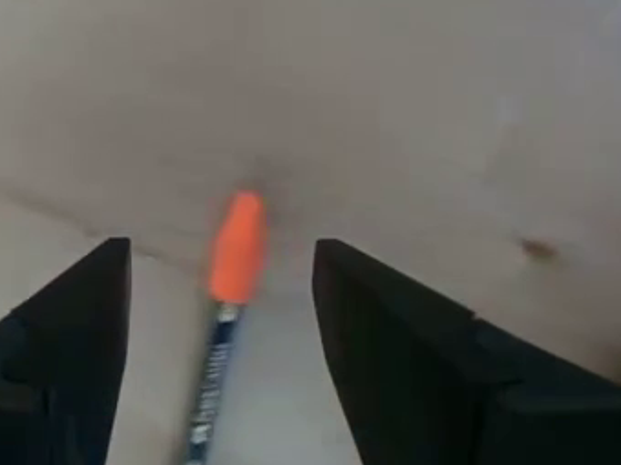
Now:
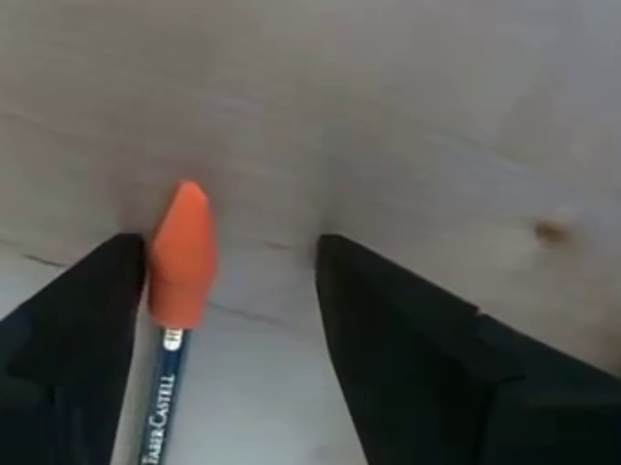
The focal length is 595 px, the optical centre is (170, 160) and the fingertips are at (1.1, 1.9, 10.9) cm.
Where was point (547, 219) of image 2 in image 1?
[533, 238]
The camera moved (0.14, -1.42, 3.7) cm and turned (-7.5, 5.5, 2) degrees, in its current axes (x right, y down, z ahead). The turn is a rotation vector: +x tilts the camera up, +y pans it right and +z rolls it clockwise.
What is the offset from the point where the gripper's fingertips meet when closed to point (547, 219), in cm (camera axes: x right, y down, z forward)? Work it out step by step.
Same point in image 1: (533, 238)
Lens distortion: small
Without the rotation = (533, 238) rotated by (7.5, -5.5, -2) degrees = (458, 147)
Shift in x = 458 - 547 = -89 px
Pixels from centre = 458 - 170 = 288 px
Depth = (focal length · move right - pixels from centre · move ahead) / shift = (595 · 0.14 - 288 · 3.7) / (-89) = (83.3 - 1065.6) / (-89) = -982.3 / (-89) = 11.0 cm
Right of the camera = (x - centre x) · depth / focal length = (547 - 170) · 11.0 / 595 = 7.0 cm
Down from the camera = (y - centre y) · depth / focal length = (219 - 160) · 11.0 / 595 = 1.1 cm
From the fingertips = (right, down, depth) - fingertips = (7.0, 1.1, 11.0) - (1.1, 1.9, 10.9) = (5.9, -0.8, 0.1) cm
Between the fingers? no
